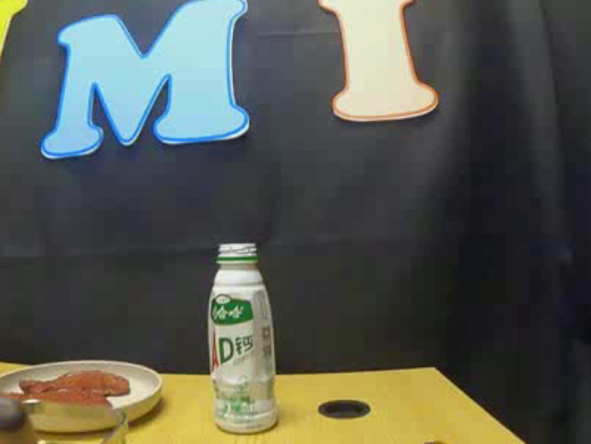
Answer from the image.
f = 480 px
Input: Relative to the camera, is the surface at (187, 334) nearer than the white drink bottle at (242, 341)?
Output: No
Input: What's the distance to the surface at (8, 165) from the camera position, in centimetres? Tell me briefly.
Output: Around 68.8 centimeters.
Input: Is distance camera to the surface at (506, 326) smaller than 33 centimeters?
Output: No
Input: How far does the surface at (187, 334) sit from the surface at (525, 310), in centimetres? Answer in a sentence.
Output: I get 48.8 centimeters.
